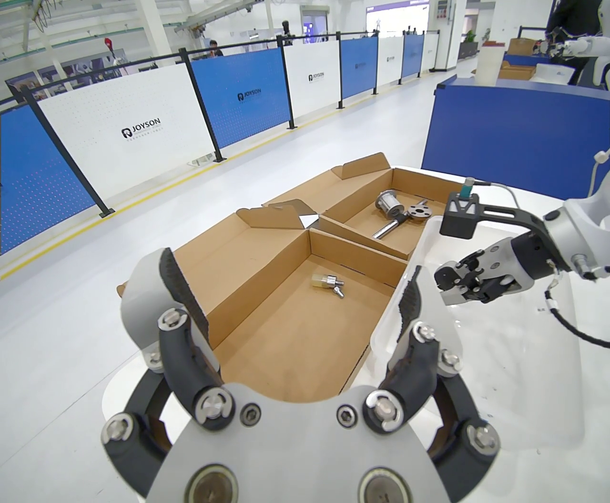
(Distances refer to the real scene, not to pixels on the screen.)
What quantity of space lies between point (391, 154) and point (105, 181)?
2926 millimetres

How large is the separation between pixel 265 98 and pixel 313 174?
64.36 inches

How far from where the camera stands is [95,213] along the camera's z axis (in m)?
2.225

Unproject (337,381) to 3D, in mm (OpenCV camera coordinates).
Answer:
(54, 166, 301)

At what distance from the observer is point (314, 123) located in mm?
3727

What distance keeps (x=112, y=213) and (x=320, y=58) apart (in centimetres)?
360.3

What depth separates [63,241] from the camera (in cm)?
200.6

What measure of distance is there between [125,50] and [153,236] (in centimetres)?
346.1

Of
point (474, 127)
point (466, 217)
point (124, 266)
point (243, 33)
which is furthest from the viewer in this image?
point (243, 33)

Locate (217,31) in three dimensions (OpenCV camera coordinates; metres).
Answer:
(-1.375, -3.889, 3.673)

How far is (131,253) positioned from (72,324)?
0.620m

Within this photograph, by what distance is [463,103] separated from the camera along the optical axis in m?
0.791

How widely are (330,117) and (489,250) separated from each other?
4.309 metres

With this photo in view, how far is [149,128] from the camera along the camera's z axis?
2.267 metres

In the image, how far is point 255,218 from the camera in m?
0.582

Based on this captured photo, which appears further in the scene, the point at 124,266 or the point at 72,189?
the point at 72,189

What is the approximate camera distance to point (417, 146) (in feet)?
8.006

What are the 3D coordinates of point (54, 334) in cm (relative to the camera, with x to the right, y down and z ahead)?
(-142.0, 44.8, 123.2)

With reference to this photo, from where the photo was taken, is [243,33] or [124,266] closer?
[124,266]

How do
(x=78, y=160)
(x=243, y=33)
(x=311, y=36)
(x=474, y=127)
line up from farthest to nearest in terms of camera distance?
1. (x=243, y=33)
2. (x=311, y=36)
3. (x=78, y=160)
4. (x=474, y=127)

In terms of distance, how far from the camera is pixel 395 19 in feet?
15.678

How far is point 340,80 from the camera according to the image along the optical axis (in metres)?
3.785

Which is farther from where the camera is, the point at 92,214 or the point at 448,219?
the point at 92,214
